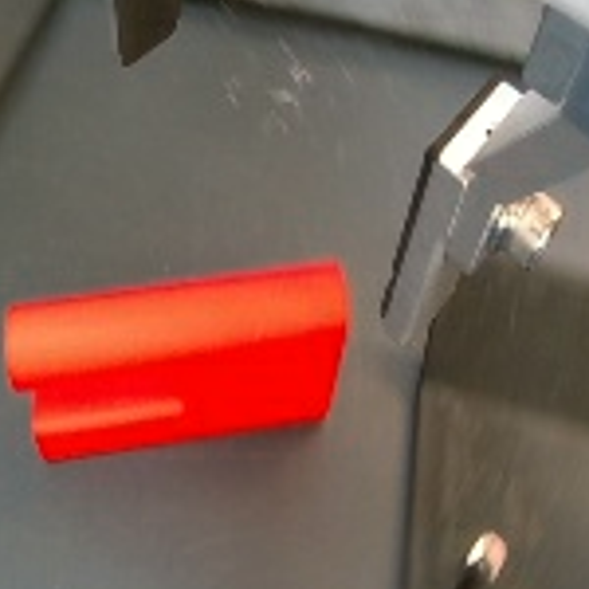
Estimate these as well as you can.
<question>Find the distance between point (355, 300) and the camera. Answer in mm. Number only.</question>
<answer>251</answer>
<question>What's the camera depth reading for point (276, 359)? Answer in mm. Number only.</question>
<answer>192</answer>
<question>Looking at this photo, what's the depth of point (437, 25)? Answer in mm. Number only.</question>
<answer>312</answer>
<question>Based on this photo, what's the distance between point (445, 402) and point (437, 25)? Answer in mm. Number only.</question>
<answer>155</answer>
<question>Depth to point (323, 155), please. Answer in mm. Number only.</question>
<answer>285</answer>
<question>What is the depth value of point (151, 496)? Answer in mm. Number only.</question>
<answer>206</answer>
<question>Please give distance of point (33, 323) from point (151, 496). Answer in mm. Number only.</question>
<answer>63</answer>
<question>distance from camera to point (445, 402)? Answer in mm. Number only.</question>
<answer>227</answer>
